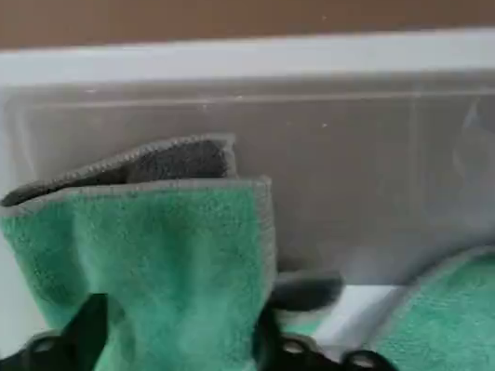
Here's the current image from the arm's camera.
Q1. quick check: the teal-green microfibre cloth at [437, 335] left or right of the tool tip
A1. right

